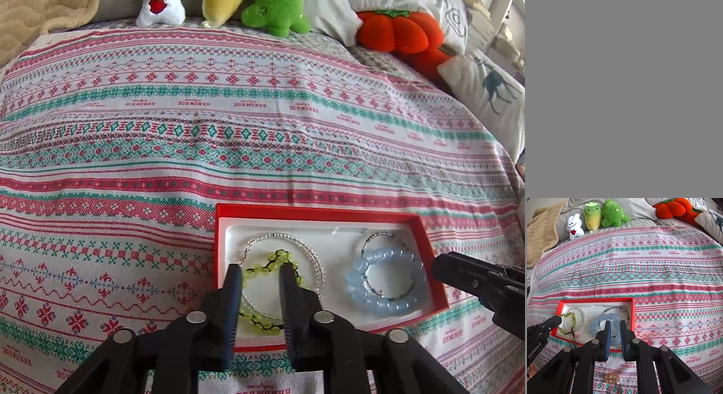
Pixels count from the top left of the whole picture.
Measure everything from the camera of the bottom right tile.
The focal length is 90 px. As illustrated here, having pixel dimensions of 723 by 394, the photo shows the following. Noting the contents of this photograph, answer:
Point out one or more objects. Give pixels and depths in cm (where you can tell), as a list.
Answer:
- pale blue bead bracelet (594, 329)
- orange pumpkin cushion (671, 208)
- red box (596, 299): 18.1 cm
- beige blanket (532, 243)
- green bead bracelet (568, 314)
- small gold ornament (611, 378): 13.8 cm

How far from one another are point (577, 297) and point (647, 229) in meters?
0.38

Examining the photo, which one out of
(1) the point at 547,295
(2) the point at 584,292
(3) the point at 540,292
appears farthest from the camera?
(3) the point at 540,292

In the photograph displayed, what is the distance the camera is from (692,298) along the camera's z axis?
7.34 inches

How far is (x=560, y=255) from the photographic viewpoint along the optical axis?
0.36 metres

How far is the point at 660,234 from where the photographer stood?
284mm

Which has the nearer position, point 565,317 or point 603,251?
point 565,317

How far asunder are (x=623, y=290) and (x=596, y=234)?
31.7 cm

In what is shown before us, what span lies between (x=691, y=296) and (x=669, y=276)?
80mm

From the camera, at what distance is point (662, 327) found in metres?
0.17

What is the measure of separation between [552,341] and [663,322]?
303mm

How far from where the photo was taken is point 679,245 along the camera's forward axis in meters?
0.26

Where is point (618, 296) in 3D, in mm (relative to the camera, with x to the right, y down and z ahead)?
(-17, 1, 227)

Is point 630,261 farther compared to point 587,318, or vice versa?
point 630,261

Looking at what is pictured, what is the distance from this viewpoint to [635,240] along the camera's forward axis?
0.30 meters

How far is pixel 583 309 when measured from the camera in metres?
0.19

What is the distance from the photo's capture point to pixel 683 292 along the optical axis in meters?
0.19

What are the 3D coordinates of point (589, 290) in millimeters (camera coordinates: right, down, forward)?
(-100, -17, 250)
